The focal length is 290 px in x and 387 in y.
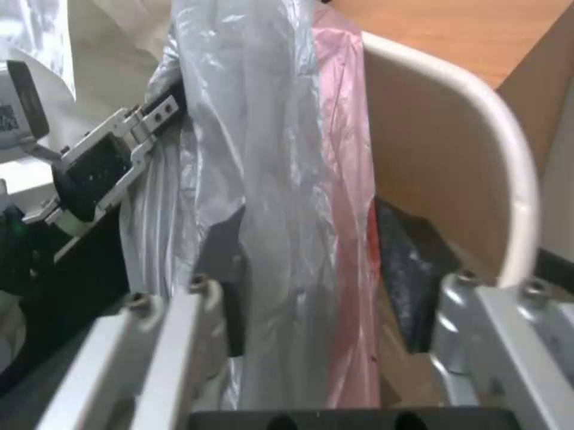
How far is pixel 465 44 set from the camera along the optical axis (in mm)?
339

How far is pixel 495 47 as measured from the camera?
320 mm

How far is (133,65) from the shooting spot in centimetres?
40.7

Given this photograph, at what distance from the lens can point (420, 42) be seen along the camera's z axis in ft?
1.236

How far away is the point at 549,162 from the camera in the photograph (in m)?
0.523

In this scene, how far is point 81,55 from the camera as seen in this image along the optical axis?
14.42 inches

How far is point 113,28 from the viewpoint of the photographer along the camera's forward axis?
1.215ft

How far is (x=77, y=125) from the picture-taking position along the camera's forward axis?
1.012ft

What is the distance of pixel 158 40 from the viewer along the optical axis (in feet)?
1.349
